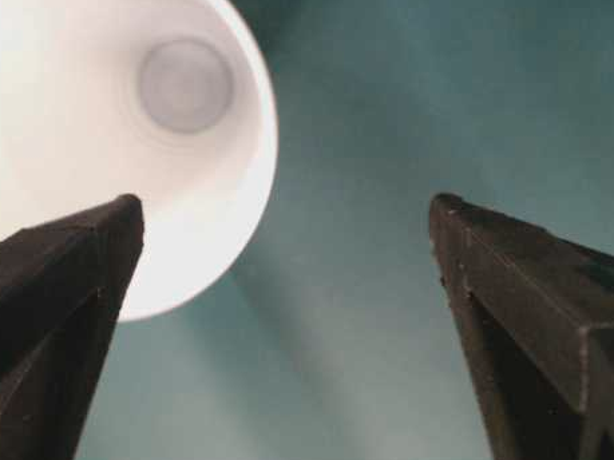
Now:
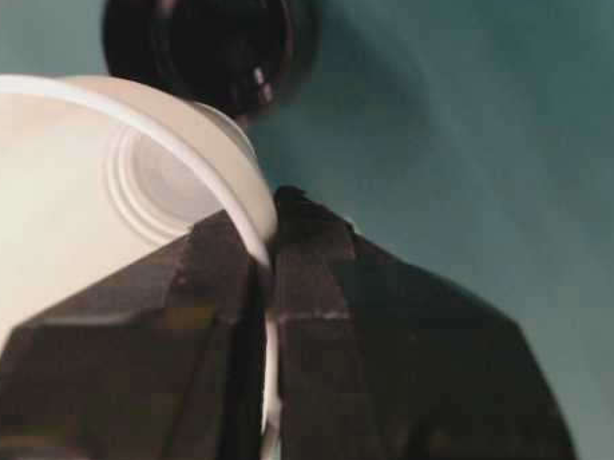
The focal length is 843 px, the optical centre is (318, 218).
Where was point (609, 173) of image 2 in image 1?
[611, 24]
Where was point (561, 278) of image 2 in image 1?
[533, 185]
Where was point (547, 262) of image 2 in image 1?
[515, 160]
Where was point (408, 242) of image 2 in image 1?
[309, 129]
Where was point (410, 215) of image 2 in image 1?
[311, 88]
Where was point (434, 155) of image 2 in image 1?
out of view
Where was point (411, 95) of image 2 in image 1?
out of view
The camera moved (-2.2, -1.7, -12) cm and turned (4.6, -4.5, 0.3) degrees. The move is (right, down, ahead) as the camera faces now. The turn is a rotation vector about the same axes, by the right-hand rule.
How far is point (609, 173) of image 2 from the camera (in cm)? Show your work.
Same point in image 1: (611, 24)
Lens distortion: small
With the camera's turn undone = (611, 24) rotated by (-4.6, 4.5, -0.3) degrees = (681, 88)
Disparity in y = 88 − 173 = -85 px
Pixels from centre = 88 − 218 = -130 px
Depth = (focal length × move down − pixels from centre × move ahead) / disparity = (843 × (-1.7) − (-130) × (-12)) / (-85) = (-1433.1 − 1560) / (-85) = -2993.1 / (-85) = 35.2 cm
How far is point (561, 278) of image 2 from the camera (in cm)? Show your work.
Same point in image 1: (533, 185)
Lens distortion: small
With the camera's turn undone = (533, 185) rotated by (-4.6, 4.5, -0.3) degrees = (605, 251)
Disparity in x = 605 − 561 = 44 px
Pixels from centre = 605 − 318 = 287 px
Depth = (focal length × move right − pixels from centre × move ahead) / disparity = (843 × (-2.2) − 287 × (-12)) / 44 = (-1854.6 − (-3444)) / 44 = 1589.4 / 44 = 36.1 cm
